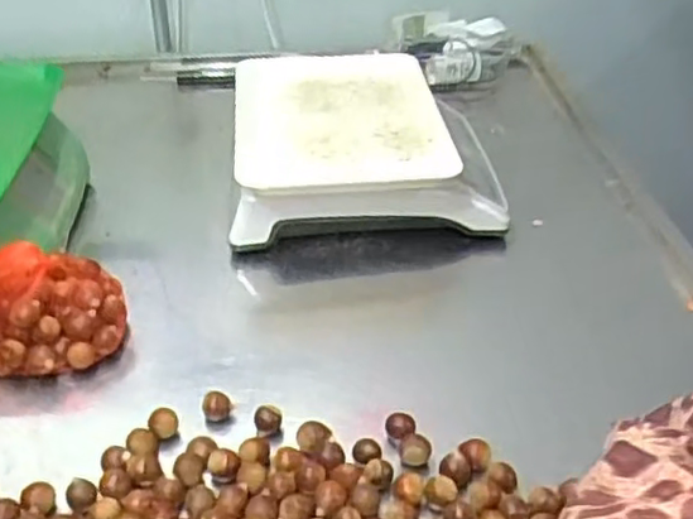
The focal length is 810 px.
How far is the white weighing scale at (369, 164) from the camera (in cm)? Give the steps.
Edges: (233, 180), (500, 182)
True size: about 28.7 cm
Size in pixels = sqrt((500 - 233)^2 + (182 - 180)^2) = 267 px
Distance = focal length * true size / size in pixels = 810 * 28.7 / 267 = 87.1 cm
